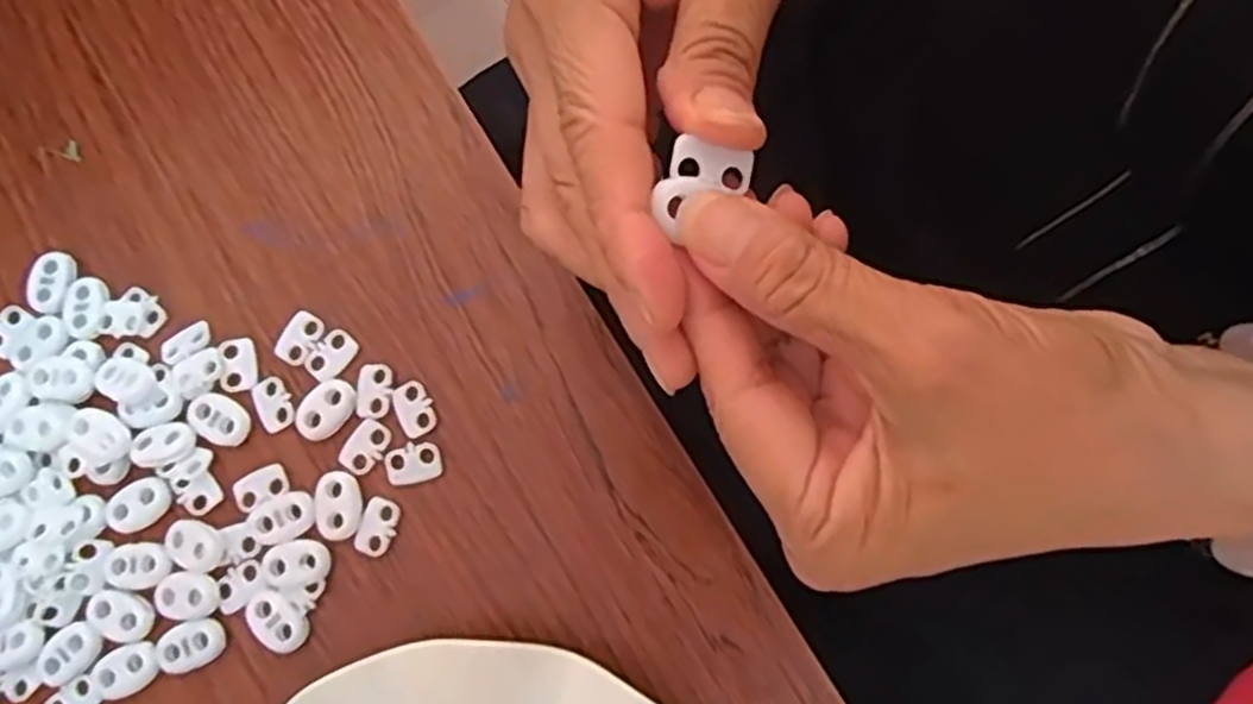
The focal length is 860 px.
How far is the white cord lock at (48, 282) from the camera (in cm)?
31.1
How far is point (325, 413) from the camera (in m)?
0.29
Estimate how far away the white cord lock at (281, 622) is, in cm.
28.3
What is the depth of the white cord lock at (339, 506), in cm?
28.8
